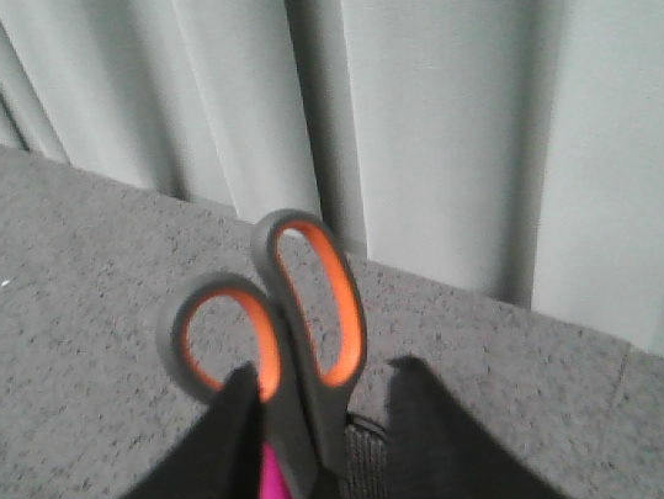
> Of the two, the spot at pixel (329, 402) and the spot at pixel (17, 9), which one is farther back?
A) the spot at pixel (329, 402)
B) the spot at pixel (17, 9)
B)
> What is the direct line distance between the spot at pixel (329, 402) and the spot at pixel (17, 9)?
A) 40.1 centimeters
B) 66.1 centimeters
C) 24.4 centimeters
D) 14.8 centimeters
A)
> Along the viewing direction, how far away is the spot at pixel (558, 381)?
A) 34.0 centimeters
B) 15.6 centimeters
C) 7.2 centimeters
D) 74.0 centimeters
A)
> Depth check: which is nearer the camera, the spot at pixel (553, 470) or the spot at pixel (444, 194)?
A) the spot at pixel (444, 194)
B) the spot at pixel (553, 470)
B)
